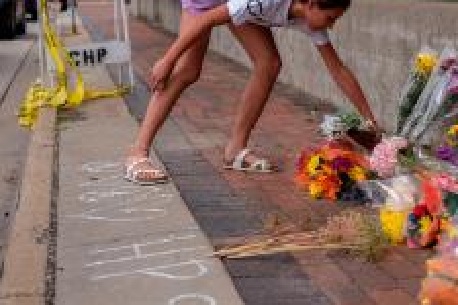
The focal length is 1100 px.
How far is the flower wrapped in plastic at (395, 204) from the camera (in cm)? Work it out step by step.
Edges: (394, 175), (394, 243)
Actual size ≈ 30.8 cm
Size in the image = 243 - 175 = 68 px
Depth = focal length * actual size / size in the image = 1100 * 30.8 / 68 = 498.2 cm
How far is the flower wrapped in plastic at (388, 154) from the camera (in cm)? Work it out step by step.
Edges: (401, 136), (378, 176)
Actual size ≈ 23.6 cm
Size in the image = sqrt((401 - 378)^2 + (176 - 136)^2) = 46 px
Depth = focal length * actual size / size in the image = 1100 * 23.6 / 46 = 564.3 cm
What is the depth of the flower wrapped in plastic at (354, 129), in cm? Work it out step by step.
Edges: (319, 121), (382, 137)
Actual size ≈ 36.8 cm
Size in the image = sqrt((382 - 319)^2 + (137 - 121)^2) = 65 px
Depth = focal length * actual size / size in the image = 1100 * 36.8 / 65 = 622.8 cm
